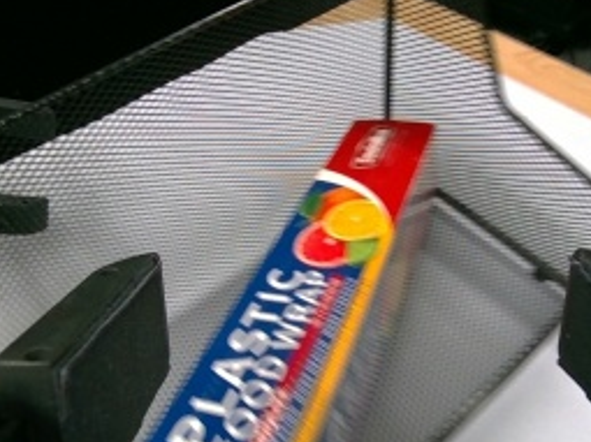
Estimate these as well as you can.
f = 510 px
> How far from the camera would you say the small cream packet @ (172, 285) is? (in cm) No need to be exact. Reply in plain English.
The camera can't see the small cream packet from here.
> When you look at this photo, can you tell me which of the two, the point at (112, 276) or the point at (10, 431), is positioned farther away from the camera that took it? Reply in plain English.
Farther: the point at (112, 276)
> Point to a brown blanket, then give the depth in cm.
The camera can't see the brown blanket from here.
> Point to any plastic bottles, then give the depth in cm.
I can't spot any plastic bottles.
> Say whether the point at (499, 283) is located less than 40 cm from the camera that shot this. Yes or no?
Yes
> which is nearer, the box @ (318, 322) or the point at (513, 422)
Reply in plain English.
The box @ (318, 322) sits closer.
